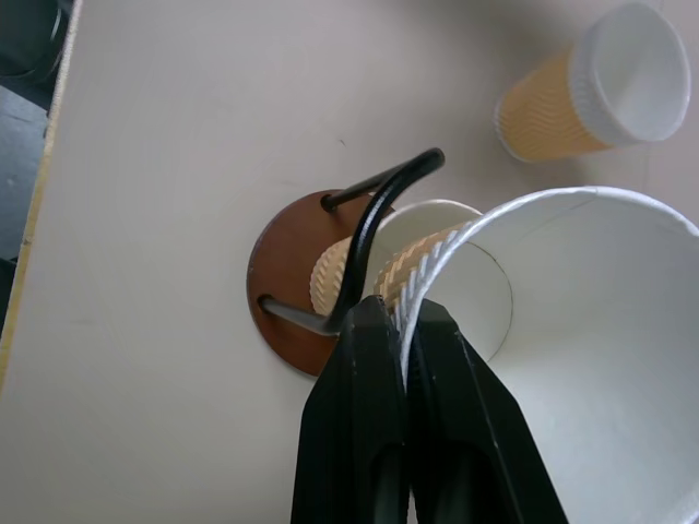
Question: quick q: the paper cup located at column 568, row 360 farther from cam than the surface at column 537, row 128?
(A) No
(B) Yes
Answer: (A)

